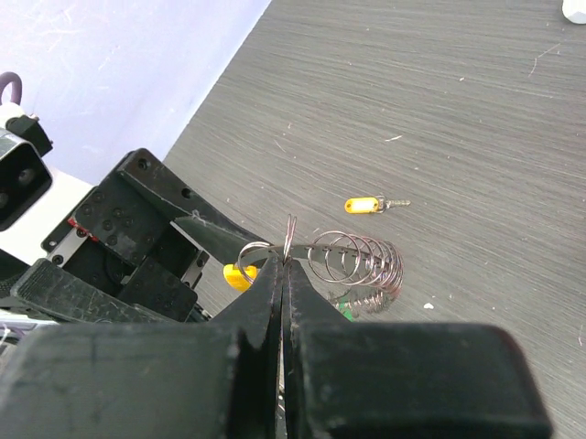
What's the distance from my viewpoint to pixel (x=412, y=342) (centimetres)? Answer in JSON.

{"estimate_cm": 3.4}

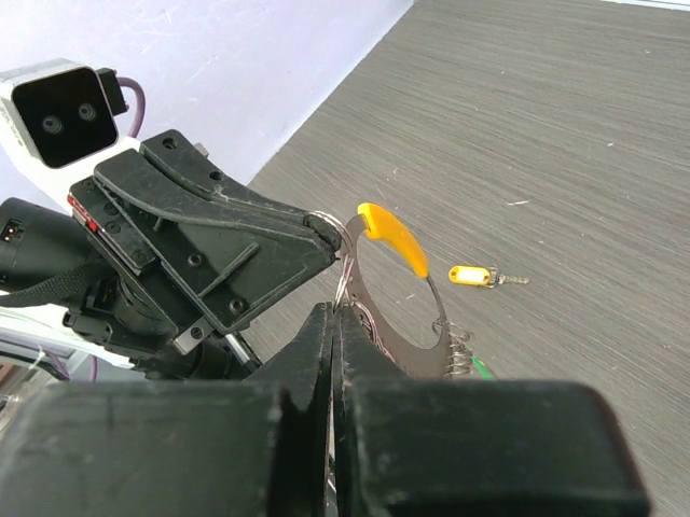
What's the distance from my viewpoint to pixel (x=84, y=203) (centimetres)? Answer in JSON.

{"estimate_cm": 19.5}

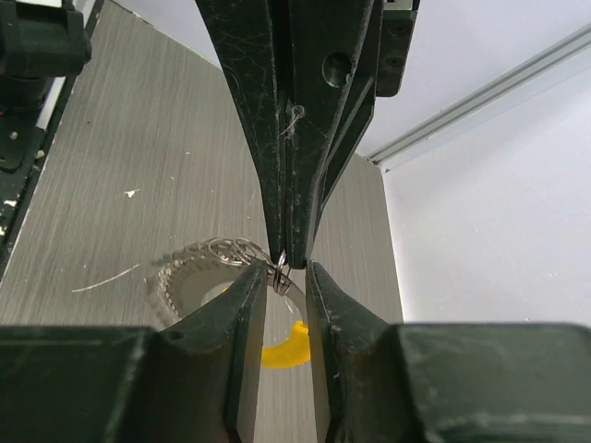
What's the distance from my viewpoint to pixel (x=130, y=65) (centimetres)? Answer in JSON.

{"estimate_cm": 54.6}

